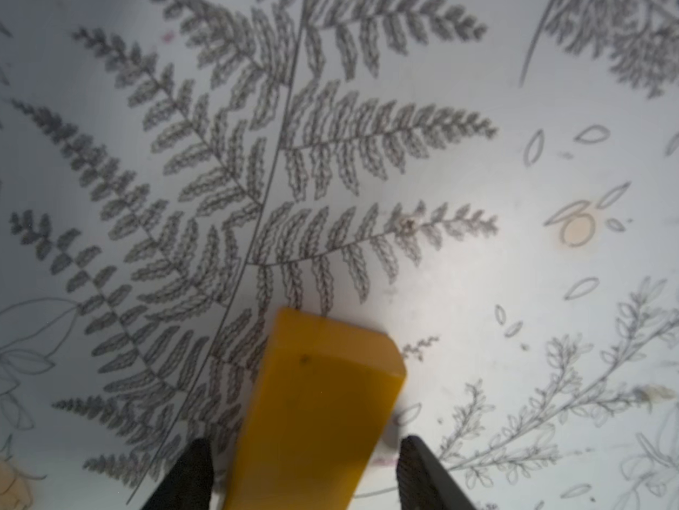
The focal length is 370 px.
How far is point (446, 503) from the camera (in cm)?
7.1
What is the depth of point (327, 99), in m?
0.073
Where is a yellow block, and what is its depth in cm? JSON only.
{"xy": [333, 373], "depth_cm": 7.8}
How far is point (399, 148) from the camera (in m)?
0.076
